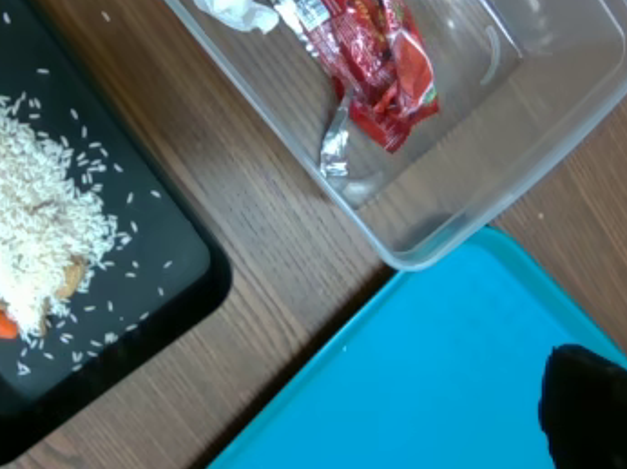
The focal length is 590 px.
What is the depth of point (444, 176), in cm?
39.4
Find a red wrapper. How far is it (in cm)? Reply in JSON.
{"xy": [337, 0], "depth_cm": 34.7}
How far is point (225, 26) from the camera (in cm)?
36.0
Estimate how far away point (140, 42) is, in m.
0.355
